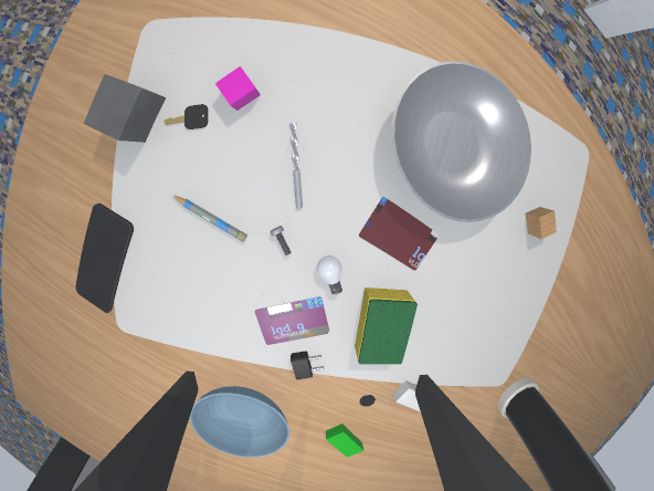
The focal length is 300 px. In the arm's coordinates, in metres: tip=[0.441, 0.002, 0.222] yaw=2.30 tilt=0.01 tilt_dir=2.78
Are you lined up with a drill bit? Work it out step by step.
Drill bit: pixel (296, 169)
Going straight down, the gripper lands at: (306, 251)
Gap right in the picture ≈ -0.013 m
Gap up in the picture ≈ 0.092 m
Picture right, in the arm's axes = (cos(yaw), sin(yaw)) = (cos(2.30), sin(2.30)) = (-0.666, 0.746)
Picture up, in the arm's axes = (-sin(yaw), cos(yaw)) = (-0.746, -0.666)
Move = gap right × picture right + gap up × picture up = -0.013 × (-0.666, 0.746) + 0.092 × (-0.746, -0.666) = (-0.060, -0.071) m
New position = tip + move = (0.441, 0.002) + (-0.060, -0.071) = (0.381, -0.069) m
Distance to move = √((-0.060)² + (-0.071)²) = 0.093 m
Lined up (within 0.02 m)? 0.093 ≥ 0.02, so no
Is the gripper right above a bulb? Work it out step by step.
Bulb: pixel (330, 272)
Going straight down, the gripper lands at: (306, 251)
Gap right in the picture ≈ 0.026 m
Gap up in the picture ≈ -0.016 m
Picture right, in the arm's axes = (cos(yaw), sin(yaw)) = (cos(2.30), sin(2.30)) = (-0.666, 0.746)
Picture up, in the arm's axes = (-sin(yaw), cos(yaw)) = (-0.746, -0.666)
Move = gap right × picture right + gap up × picture up = 0.026 × (-0.666, 0.746) + (-0.016) × (-0.746, -0.666) = (-0.005, 0.030) m
New position = tip + move = (0.441, 0.002) + (-0.005, 0.030) = (0.436, 0.032) m
Distance to move = √((-0.005)² + 0.030²) = 0.030 m
Lined up (within 0.02 m)? 0.030 ≥ 0.02, so no
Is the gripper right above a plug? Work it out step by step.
Plug: pixel (303, 364)
Going straight down, the gripper lands at: (306, 251)
Gap right in the picture ≈ -0.002 m
Gap up in the picture ≈ -0.145 m
Picture right, in the arm's axes = (cos(yaw), sin(yaw)) = (cos(2.30), sin(2.30)) = (-0.666, 0.746)
Picture up, in the arm's axes = (-sin(yaw), cos(yaw)) = (-0.746, -0.666)
Move = gap right × picture right + gap up × picture up = -0.002 × (-0.666, 0.746) + (-0.145) × (-0.746, -0.666) = (0.110, 0.095) m
New position = tip + move = (0.441, 0.002) + (0.110, 0.095) = (0.551, 0.097) m
Distance to move = √(0.110² + 0.095²) = 0.145 m
Lined up (within 0.02 m)? 0.145 ≥ 0.02, so no
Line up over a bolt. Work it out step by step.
Bolt: pixel (281, 239)
Going straight down, the gripper lands at: (306, 251)
Gap right in the picture ≈ -0.029 m
Gap up in the picture ≈ 0.016 m
Picture right, in the arm's axes = (cos(yaw), sin(yaw)) = (cos(2.30), sin(2.30)) = (-0.666, 0.746)
Picture up, in the arm's axes = (-sin(yaw), cos(yaw)) = (-0.746, -0.666)
Move = gap right × picture right + gap up × picture up = -0.029 × (-0.666, 0.746) + 0.016 × (-0.746, -0.666) = (0.007, -0.032) m
New position = tip + move = (0.441, 0.002) + (0.007, -0.032) = (0.448, -0.030) m
Distance to move = √(0.007² + (-0.032)²) = 0.033 m
Lined up before moving (within 0.02 m)? 0.033 ≥ 0.02, so no
